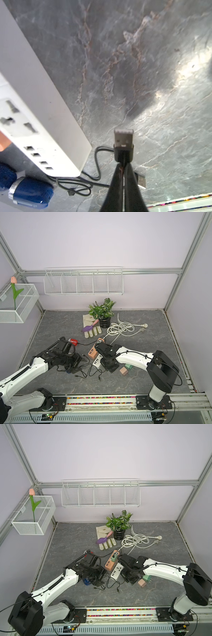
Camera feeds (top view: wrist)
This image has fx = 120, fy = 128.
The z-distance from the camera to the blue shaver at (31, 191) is 241 millimetres.
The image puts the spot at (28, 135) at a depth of 113 millimetres.
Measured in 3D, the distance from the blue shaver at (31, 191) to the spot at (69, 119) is 201 millimetres.
